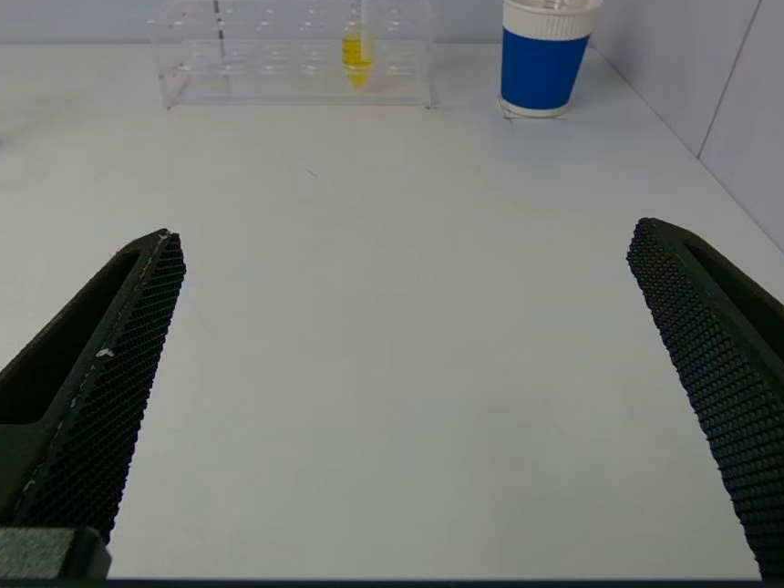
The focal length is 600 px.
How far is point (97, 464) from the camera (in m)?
0.084
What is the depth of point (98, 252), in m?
0.358
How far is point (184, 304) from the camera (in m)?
0.322
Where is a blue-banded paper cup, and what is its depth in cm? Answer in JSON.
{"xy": [544, 33], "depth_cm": 45.3}
